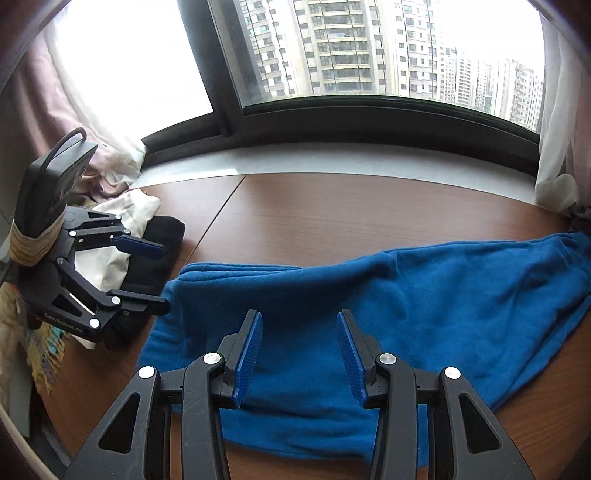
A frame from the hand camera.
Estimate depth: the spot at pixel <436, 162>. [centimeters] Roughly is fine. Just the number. 34
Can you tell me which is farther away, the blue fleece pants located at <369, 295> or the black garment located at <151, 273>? black garment
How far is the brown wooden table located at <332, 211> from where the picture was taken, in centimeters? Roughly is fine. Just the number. 31
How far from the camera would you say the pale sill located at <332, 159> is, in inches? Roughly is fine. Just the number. 15
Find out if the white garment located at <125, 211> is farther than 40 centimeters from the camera No.
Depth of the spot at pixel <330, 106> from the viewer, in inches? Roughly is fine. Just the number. 15
